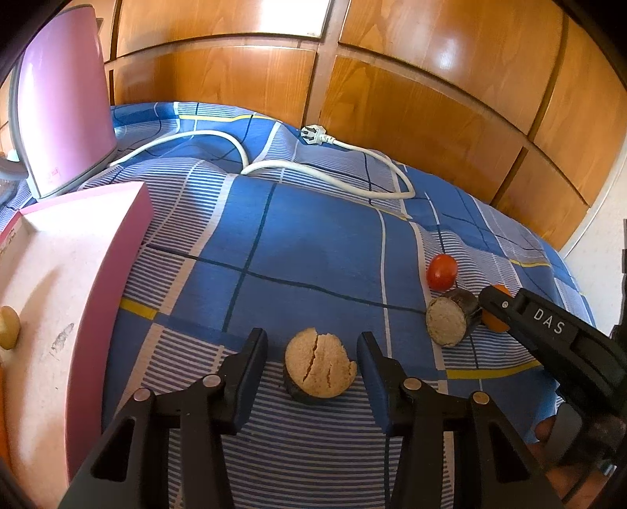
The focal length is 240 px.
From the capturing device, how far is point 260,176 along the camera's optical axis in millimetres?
204

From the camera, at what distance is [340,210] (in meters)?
0.199

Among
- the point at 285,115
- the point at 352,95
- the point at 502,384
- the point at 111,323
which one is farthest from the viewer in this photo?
the point at 285,115

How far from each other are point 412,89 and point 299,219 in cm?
28.4

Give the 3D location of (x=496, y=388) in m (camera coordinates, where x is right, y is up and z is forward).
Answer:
(0.140, -0.088, 0.125)

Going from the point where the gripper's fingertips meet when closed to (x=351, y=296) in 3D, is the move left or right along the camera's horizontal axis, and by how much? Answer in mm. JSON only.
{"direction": "right", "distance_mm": 26}

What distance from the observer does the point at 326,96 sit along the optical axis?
0.920ft

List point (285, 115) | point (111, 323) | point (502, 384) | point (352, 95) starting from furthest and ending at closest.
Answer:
point (285, 115), point (352, 95), point (502, 384), point (111, 323)

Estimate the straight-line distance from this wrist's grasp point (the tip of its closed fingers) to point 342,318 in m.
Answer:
0.023

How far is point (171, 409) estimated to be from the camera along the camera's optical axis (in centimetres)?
6.0

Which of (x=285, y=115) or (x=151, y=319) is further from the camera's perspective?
(x=285, y=115)

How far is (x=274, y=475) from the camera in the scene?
7.7cm

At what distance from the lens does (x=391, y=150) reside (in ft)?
1.094

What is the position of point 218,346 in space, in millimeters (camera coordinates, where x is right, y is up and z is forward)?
(-48, -38, 113)

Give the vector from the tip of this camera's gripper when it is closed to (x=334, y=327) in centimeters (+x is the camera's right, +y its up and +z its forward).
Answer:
(1.3, 0.3, 0.6)

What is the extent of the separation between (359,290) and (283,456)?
0.111 metres

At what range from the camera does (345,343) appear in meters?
0.132

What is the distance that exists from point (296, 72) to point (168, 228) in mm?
281

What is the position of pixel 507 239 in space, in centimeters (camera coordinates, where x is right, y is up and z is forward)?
(30.8, 5.2, 28.2)

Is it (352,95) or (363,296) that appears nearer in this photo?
(363,296)

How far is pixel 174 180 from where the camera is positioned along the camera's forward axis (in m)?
0.176

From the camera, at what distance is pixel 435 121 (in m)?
0.284

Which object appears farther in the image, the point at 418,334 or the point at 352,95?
the point at 352,95

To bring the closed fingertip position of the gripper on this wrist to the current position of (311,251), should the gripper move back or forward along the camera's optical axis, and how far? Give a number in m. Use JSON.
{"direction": "forward", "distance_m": 0.038}

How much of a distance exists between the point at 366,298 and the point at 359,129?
28.6cm

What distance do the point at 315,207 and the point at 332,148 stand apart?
0.546 feet

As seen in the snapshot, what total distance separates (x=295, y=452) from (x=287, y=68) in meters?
0.405
